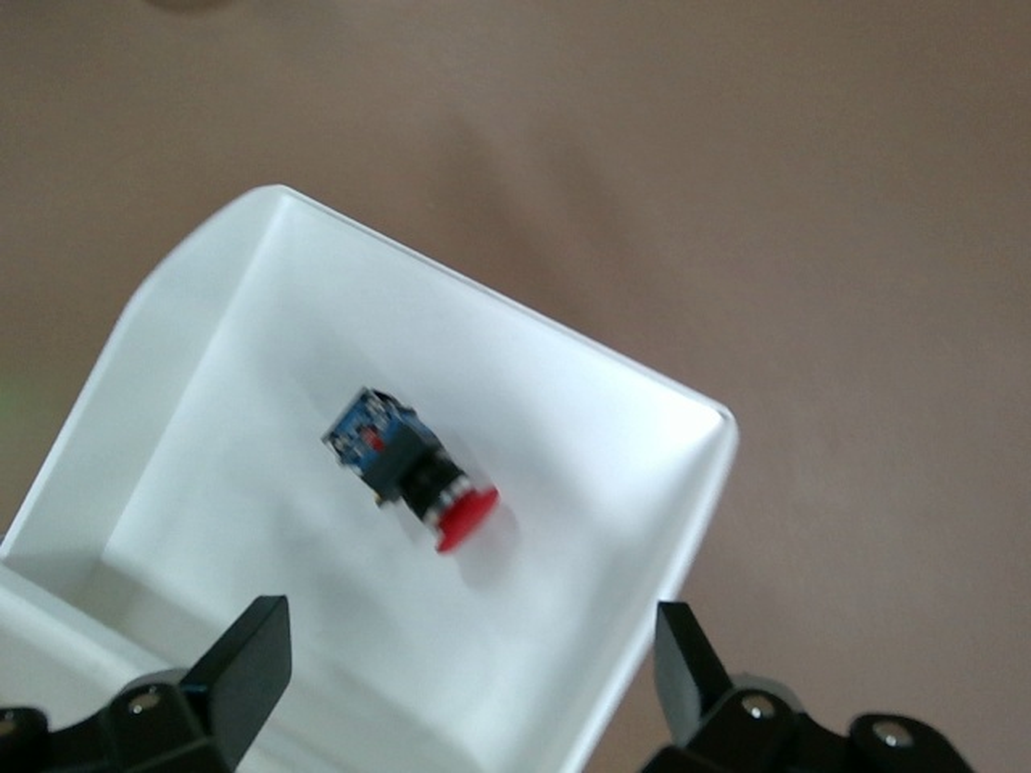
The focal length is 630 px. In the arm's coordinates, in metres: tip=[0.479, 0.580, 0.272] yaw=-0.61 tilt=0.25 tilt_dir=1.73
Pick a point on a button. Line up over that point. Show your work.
Button: pixel (411, 467)
Spot straight below the gripper: (544, 533)
Gap right in the image ≈ -0.057 m
Gap up in the image ≈ 0.032 m
Image right, in the arm's axes = (cos(yaw), sin(yaw)) = (cos(-0.61), sin(-0.61)) = (0.820, -0.573)
Image up, in the arm's axes = (-sin(yaw), cos(yaw)) = (0.573, 0.820)
Move = gap right × image right + gap up × image up = -0.057 × (0.820, -0.573) + 0.032 × (0.573, 0.820) = (-0.028, 0.059) m
Goal = tip + move = (0.479, 0.580) + (-0.028, 0.059) = (0.451, 0.639) m
Distance to move = √((-0.028)² + 0.059²) = 0.065 m
Lined up before moving (within 0.02 m)? 0.065 ≥ 0.02, so no
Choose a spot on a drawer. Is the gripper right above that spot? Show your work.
Drawer: pixel (226, 419)
Spot straight below the gripper: (544, 533)
Gap right in the image ≈ -0.170 m
Gap up in the image ≈ 0.056 m
Image right, in the arm's axes = (cos(yaw), sin(yaw)) = (cos(-0.61), sin(-0.61)) = (0.820, -0.573)
Image up, in the arm's axes = (-sin(yaw), cos(yaw)) = (0.573, 0.820)
Move = gap right × image right + gap up × image up = -0.170 × (0.820, -0.573) + 0.056 × (0.573, 0.820) = (-0.107, 0.143) m
Goal = tip + move = (0.479, 0.580) + (-0.107, 0.143) = (0.372, 0.723) m
Distance to move = √((-0.107)² + 0.143²) = 0.179 m
Lined up (within 0.02 m)? 0.179 ≥ 0.02, so no
